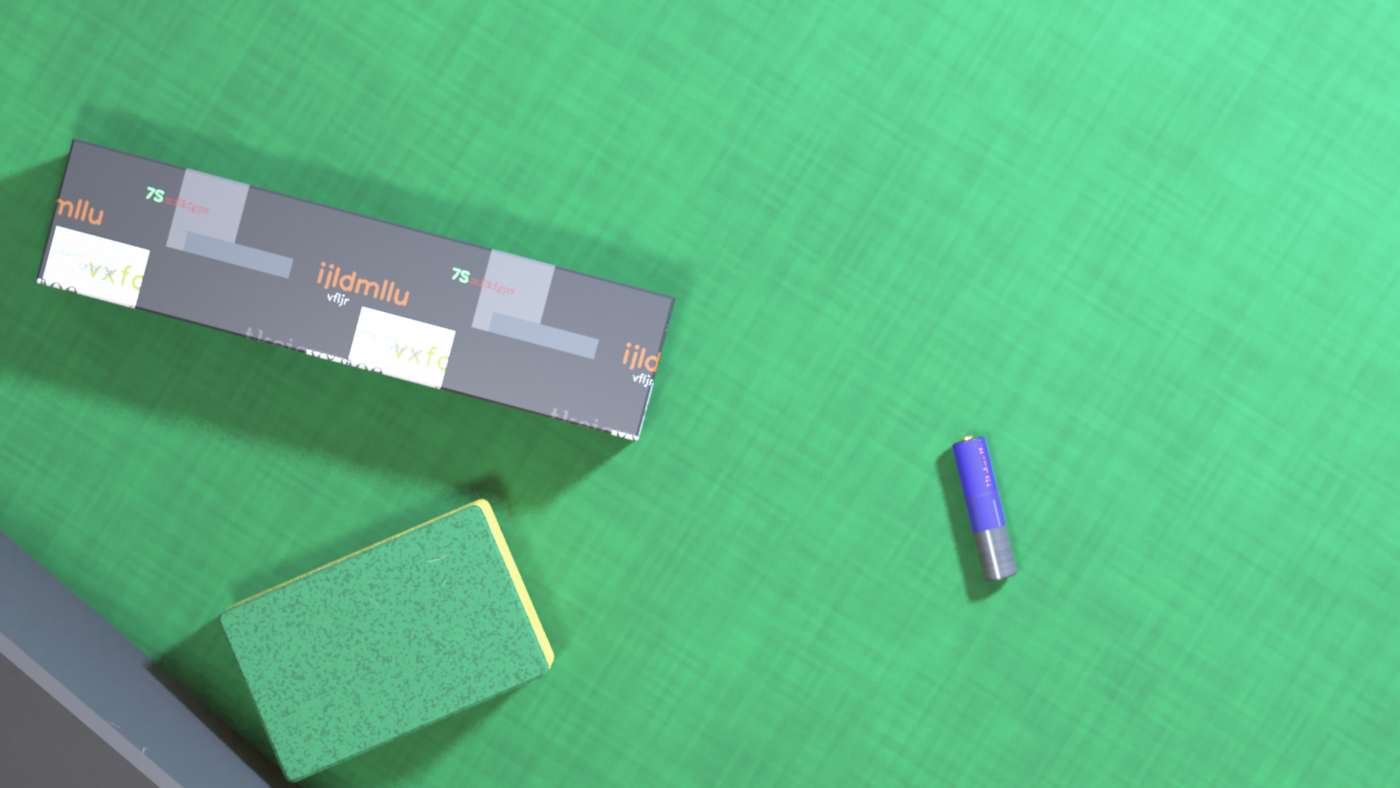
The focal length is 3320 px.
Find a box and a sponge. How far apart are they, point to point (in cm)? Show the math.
Box: pixel (355, 289), depth ≈ 100.3 cm
Sponge: pixel (386, 640), depth ≈ 99.9 cm
Difference in the image plane ≈ 10.6 cm
Depth difference = 100.3 - 99.9 = 0.4 cm
Straight-line distance = √(difference in the image plane² + depth difference²) = √(10.6² + 0.4²) = 10.6 cm
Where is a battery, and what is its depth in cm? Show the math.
Position in the image: (984, 508)
Edge pixels: (967, 436), (1001, 578)
Span in the image = √((1001 - 967)² + (578 - 436)²) = 146 px
Actual span ≈ 4.6 cm
Distance from the camera = focal length · actual span / span in the image = 3320 · 4.6 / 146 = 104.6 cm
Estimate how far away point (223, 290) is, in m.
1.003
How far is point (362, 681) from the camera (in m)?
0.999
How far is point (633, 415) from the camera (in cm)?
100.3
